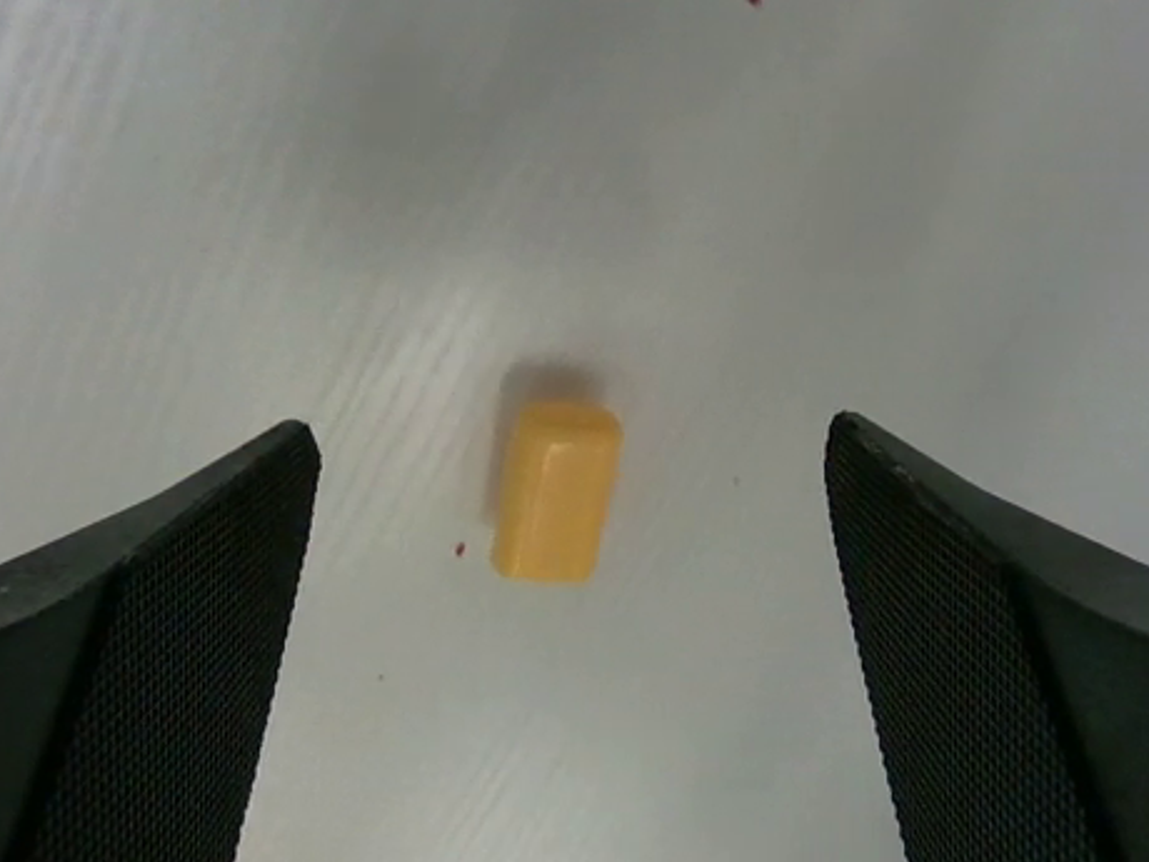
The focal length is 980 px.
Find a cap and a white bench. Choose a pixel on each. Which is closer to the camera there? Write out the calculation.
Cap: at (555, 490), depth ≈ 20.8 cm
White bench: at (136, 13), depth ≈ 17.1 cm
Compare the depths: 17.1 < 20.8
Answer: white bench
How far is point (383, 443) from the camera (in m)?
0.21
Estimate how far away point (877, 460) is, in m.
0.12
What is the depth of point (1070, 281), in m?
0.23
